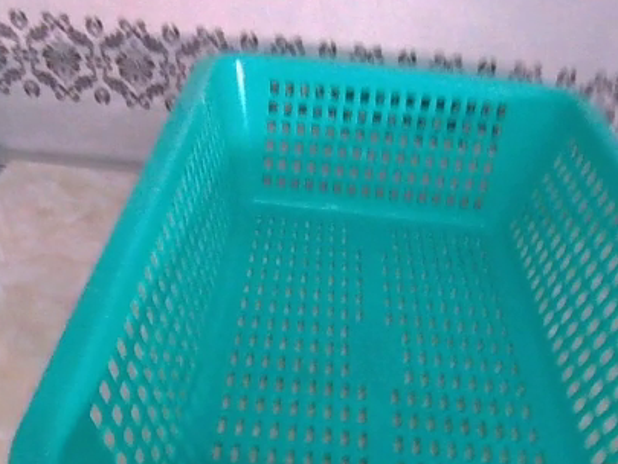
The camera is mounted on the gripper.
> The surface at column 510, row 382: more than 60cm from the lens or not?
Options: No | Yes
No
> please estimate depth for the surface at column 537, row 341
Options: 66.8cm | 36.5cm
36.5cm
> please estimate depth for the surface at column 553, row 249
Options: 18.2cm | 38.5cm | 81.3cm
38.5cm
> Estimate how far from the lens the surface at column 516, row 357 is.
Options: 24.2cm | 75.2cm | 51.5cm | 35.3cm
35.3cm
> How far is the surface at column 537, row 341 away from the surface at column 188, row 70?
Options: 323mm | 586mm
323mm
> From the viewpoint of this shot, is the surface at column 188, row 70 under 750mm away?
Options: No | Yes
Yes
